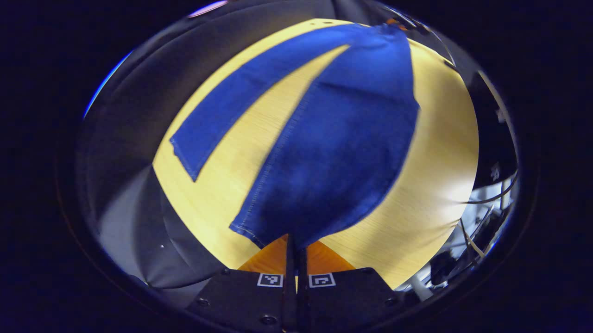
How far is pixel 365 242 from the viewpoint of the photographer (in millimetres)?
134

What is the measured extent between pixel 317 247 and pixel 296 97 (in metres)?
0.201

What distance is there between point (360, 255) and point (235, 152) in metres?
0.220

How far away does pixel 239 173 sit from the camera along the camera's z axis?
18.4 centimetres

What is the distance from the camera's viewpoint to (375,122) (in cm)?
15.0

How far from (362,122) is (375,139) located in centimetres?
2.8

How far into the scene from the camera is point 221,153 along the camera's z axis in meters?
0.198

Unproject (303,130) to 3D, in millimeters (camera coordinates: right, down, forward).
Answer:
(9, -52, 169)

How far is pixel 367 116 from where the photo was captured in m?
0.153

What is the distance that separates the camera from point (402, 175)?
0.443 ft

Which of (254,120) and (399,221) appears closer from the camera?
(399,221)

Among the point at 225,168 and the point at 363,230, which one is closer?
the point at 363,230

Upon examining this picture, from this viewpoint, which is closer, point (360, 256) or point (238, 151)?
point (360, 256)

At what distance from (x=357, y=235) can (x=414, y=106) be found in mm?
208

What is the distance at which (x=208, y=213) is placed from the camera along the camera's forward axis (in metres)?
0.191

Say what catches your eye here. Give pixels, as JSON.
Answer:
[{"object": "light wooden table", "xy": [440, 152]}]

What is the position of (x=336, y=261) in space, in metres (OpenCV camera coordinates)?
(0.027, 0.072, 0.080)

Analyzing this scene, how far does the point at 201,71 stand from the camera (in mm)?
237
